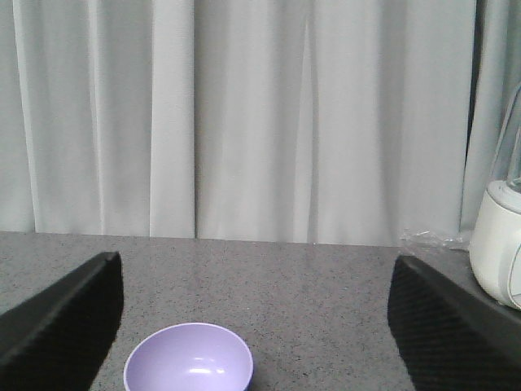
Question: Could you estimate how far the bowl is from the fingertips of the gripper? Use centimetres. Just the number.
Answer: 41.7

